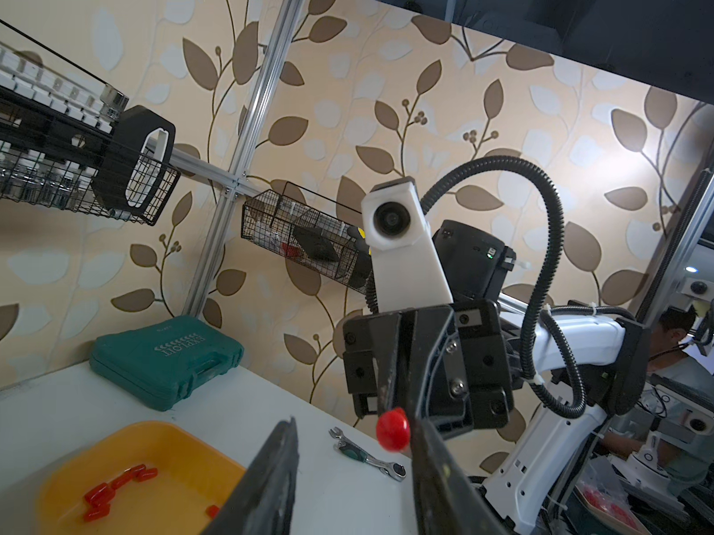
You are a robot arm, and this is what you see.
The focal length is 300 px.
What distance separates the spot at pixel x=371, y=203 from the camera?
Maybe 190 mm.
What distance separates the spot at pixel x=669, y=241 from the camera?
Maybe 641 mm.
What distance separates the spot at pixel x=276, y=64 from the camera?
Maybe 782 mm.
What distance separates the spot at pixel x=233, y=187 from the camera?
Maybe 797 mm.
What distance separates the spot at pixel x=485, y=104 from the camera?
Maybe 702 mm.
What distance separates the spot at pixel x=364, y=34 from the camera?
Maybe 749 mm.
